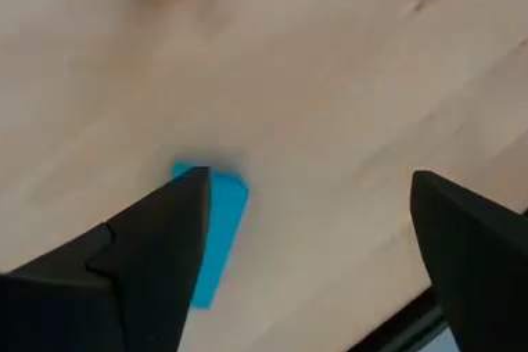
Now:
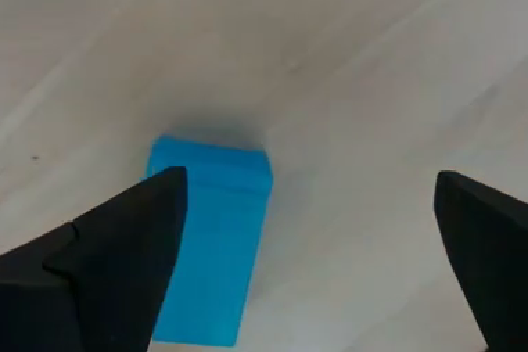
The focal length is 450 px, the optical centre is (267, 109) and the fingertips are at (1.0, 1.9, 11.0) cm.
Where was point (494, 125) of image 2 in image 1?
[381, 175]
